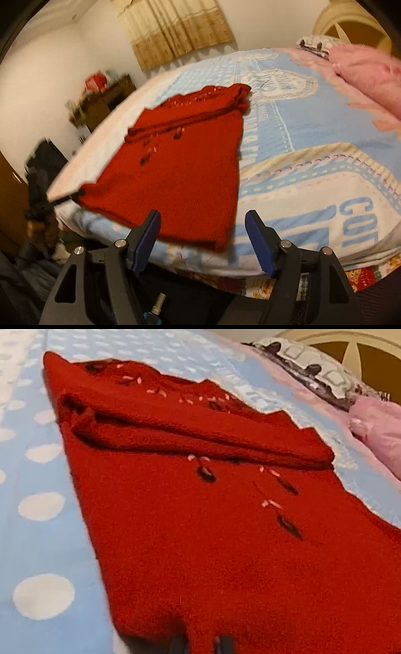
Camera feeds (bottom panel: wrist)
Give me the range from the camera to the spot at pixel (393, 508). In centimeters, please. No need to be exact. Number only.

52

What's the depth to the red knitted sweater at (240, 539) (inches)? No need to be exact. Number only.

9

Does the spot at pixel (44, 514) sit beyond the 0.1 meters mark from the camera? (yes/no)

yes

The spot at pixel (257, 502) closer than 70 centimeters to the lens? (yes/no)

yes

